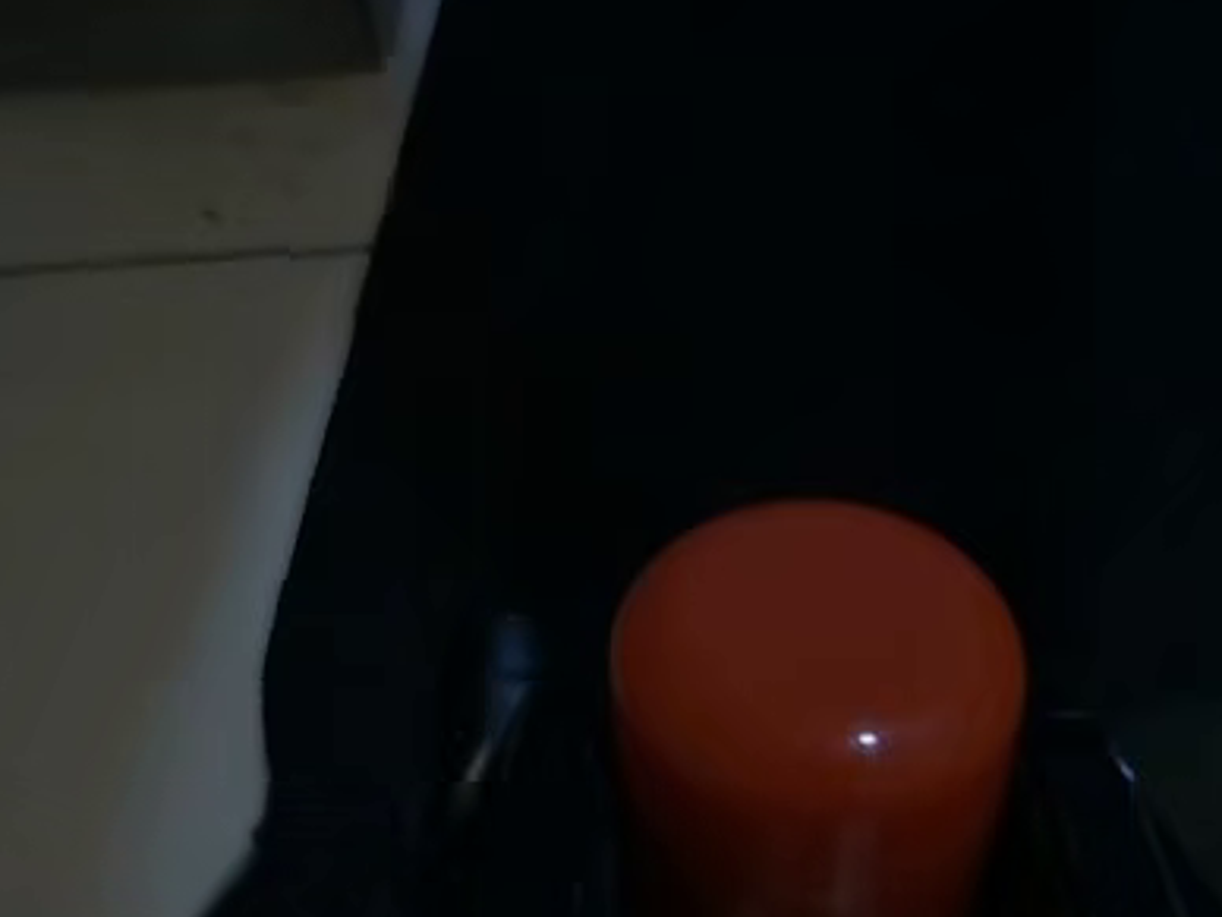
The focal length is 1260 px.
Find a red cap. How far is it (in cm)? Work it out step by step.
Position in the image: (814, 663)
Edge pixels: (622, 772), (1009, 772)
Size in the image = 1009 - 622 = 387 px
Real size ≈ 2.2 cm
Distance from the camera = focal length * real size / size in the image = 1260 * 2.2 / 387 = 7.2 cm
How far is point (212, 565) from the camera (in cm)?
57.6
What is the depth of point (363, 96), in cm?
57.4
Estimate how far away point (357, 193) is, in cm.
57.7
